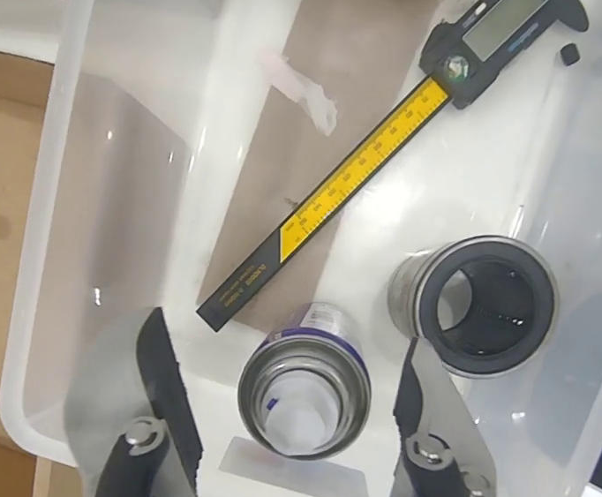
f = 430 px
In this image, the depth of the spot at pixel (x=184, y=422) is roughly 10.1 centimetres.
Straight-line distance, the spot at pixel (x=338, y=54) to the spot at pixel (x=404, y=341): 14.6 centimetres.
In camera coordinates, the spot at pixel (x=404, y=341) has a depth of 21.8 centimetres.
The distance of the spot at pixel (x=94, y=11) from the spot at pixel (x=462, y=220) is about 17.4 centimetres.
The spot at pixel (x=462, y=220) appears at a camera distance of 22.0 centimetres.
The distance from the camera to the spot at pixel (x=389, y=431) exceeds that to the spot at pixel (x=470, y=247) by 6.7 centimetres.
